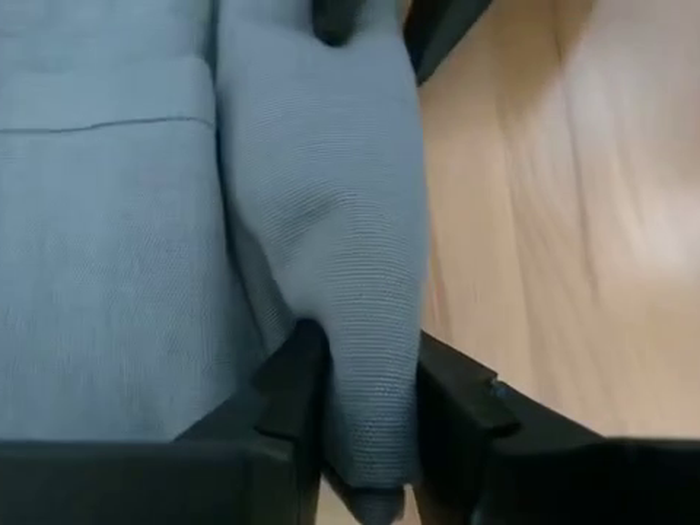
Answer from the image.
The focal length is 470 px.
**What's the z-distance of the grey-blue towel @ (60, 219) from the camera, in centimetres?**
10.2

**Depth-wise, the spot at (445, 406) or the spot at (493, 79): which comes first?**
spot at (445, 406)

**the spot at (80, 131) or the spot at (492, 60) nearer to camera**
spot at (80, 131)

